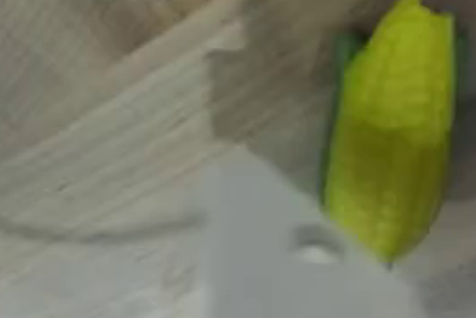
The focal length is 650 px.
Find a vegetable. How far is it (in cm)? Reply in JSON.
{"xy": [393, 127], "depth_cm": 16.2}
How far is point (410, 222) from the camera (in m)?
0.195
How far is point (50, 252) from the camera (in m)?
0.218
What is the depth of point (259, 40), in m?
0.182
